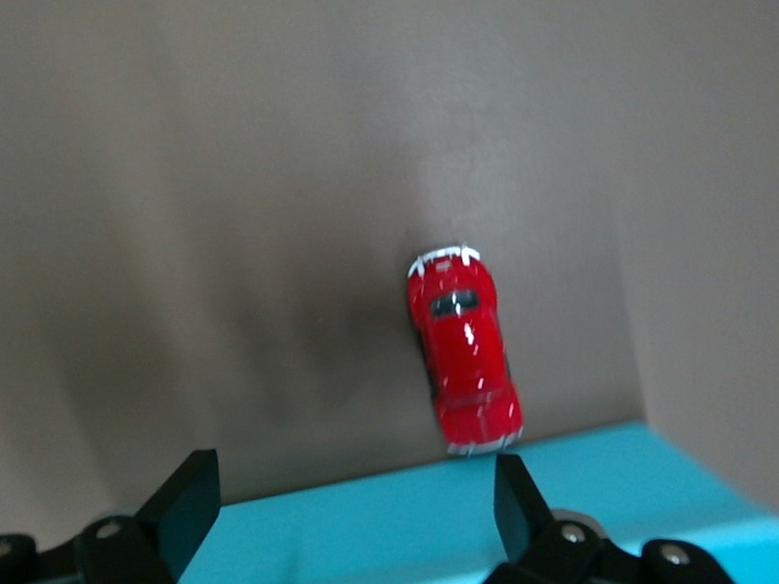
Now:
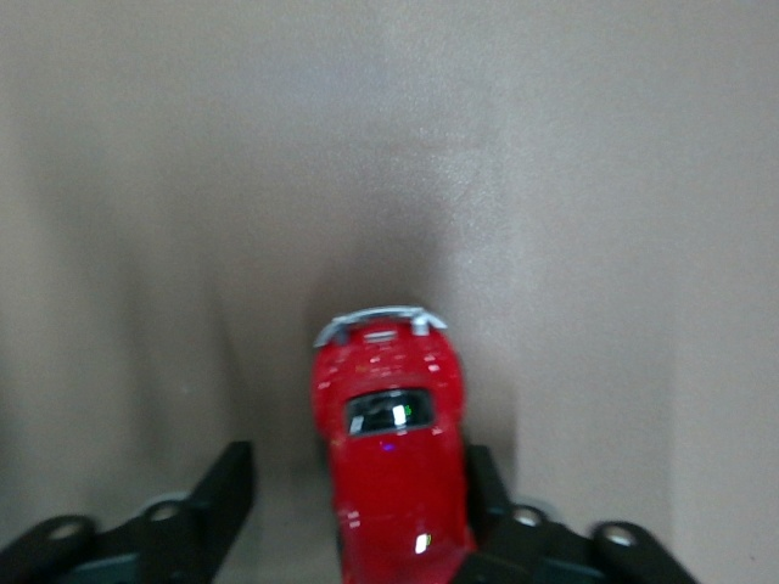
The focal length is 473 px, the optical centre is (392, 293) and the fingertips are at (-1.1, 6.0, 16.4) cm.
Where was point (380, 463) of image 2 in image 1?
[453, 334]
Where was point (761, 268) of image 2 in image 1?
[664, 187]
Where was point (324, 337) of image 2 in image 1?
[411, 270]
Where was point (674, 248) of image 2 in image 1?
[605, 186]
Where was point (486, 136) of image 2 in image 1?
[474, 139]
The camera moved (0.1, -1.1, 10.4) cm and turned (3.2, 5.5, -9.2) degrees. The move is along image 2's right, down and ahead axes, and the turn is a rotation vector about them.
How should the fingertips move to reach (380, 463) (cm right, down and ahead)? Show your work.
Match in image 1: (453, 334)
Lens distortion: small
Without the rotation = (453, 334) rotated by (-3.2, -5.5, 9.2) degrees = (398, 366)
Disparity in y = 366 - 463 = -97 px
Pixels from centre = 366 - 293 = 73 px
Depth = (focal length * move down - pixels from centre * move ahead) / disparity = (473 * (-1.1) - 73 * 10.4) / (-97) = (-520.3 - 759.2) / (-97) = -1279.5 / (-97) = 13.2 cm
Right of the camera = (x - centre x) * depth / focal length = (380 - 392) * 13.2 / 473 = -0.3 cm
Down from the camera = (y - centre y) * depth / focal length = (463 - 293) * 13.2 / 473 = 4.7 cm
From the fingertips = (right, down, depth) - fingertips = (-0.3, 4.7, 13.2) - (-1.1, 6.0, 16.4) = (0.8, -1.3, -3.2) cm
Between the fingers? maybe
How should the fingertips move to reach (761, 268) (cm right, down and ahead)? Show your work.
Match in image 1: (664, 187)
Lens distortion: small
Without the rotation = (664, 187) rotated by (-3.2, -5.5, 9.2) degrees = (615, 257)
Disparity in x = 615 - 761 = -146 px
Pixels from centre = 615 - 392 = 223 px
Depth = (focal length * move right - pixels from centre * move ahead) / disparity = (473 * 0.1 - 223 * 10.4) / (-146) = (47.3 - 2319.2) / (-146) = -2271.9 / (-146) = 15.6 cm
Right of the camera ≈ 12.4 cm
Down from the camera ≈ -0.9 cm
From the fingertips = (right, down, depth) - fingertips = (12.4, -0.9, 15.6) - (-1.1, 6.0, 16.4) = (13.5, -6.9, -0.8) cm
Between the fingers? no
